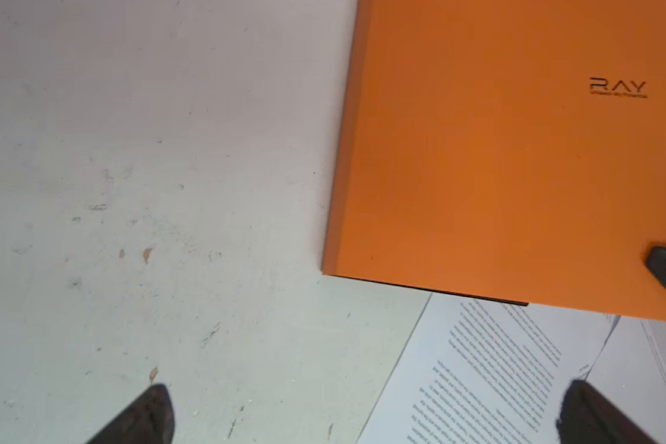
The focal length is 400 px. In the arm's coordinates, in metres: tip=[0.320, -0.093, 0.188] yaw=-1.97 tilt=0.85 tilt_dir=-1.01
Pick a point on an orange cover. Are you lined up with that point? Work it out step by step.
Orange cover: pixel (508, 186)
Where the gripper would land, going straight down: (198, 327)
Error right in the picture: about 0.184 m
Error up in the picture: about 0.083 m
Picture right, in the arm's axes = (cos(yaw), sin(yaw)) = (cos(-1.97), sin(-1.97)) = (-0.389, -0.921)
Picture up, in the arm's axes = (-sin(yaw), cos(yaw)) = (0.921, -0.389)
Move = error right * picture right + error up * picture up = 0.184 * (-0.389, -0.921) + 0.083 * (0.921, -0.389) = (0.005, -0.202) m
Goal = tip + move = (0.320, -0.093) + (0.005, -0.202) = (0.325, -0.295) m
Distance to move = sqrt(0.005^2 + (-0.202)^2) = 0.202 m
Lined up (within 0.02 m)? 0.202 >= 0.02, so no
